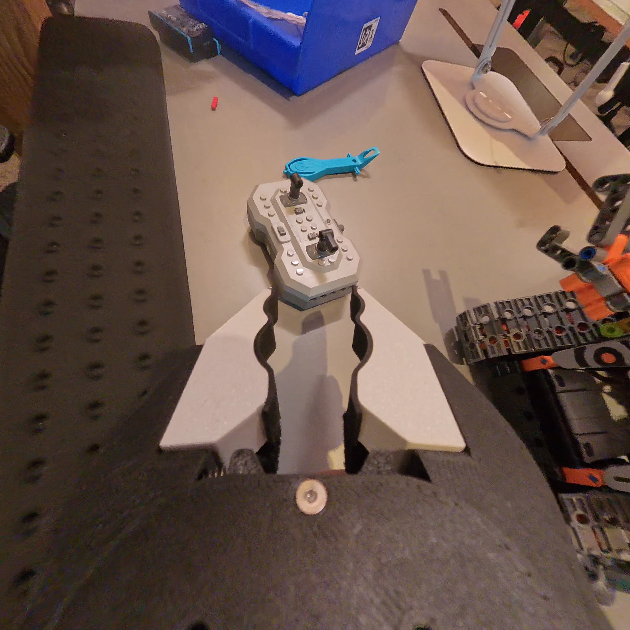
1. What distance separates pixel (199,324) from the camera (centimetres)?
19 cm.
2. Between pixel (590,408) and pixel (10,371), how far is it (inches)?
13 in.
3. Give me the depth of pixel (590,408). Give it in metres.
0.16 m.
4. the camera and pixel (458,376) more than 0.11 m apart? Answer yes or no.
No.
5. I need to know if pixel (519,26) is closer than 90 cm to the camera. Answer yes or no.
No.
